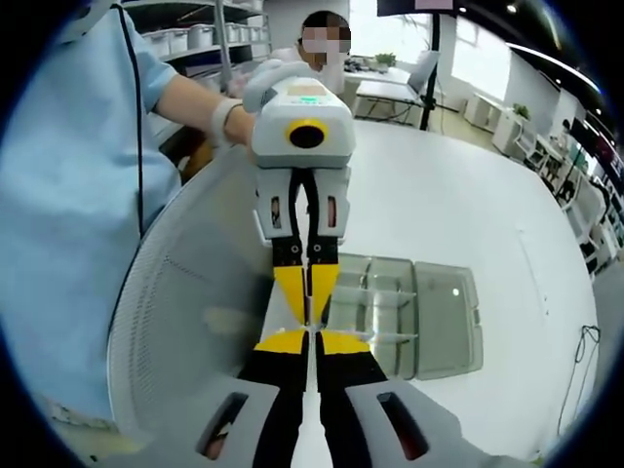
<question>Looking at this photo, what's the depth of the point at x=334, y=85?</question>
<answer>around 73.9 centimetres</answer>
<question>Which one's further back, the point at x=189, y=332 or the point at x=243, y=342?</question>
<answer>the point at x=243, y=342</answer>
<question>Depth reading at the point at x=388, y=294?</question>
<answer>around 24.2 centimetres</answer>
<question>Identify the one closer to the camera: the point at x=287, y=186 or the point at x=460, y=380.</question>
<answer>the point at x=287, y=186</answer>
<question>please estimate depth for the point at x=428, y=293</question>
<answer>around 25.1 centimetres</answer>
